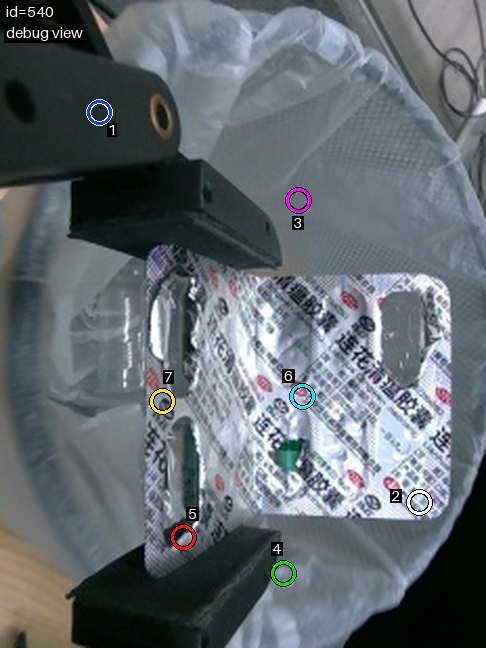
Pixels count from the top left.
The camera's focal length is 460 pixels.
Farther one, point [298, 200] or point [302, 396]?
point [298, 200]
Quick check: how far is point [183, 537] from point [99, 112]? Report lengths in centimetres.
7.5
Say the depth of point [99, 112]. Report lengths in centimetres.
6.4
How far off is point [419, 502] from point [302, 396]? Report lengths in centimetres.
4.3
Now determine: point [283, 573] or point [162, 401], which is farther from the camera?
point [283, 573]
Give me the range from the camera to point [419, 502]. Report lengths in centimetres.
12.1
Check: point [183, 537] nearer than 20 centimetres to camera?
Yep.
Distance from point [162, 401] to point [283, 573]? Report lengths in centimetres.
13.1
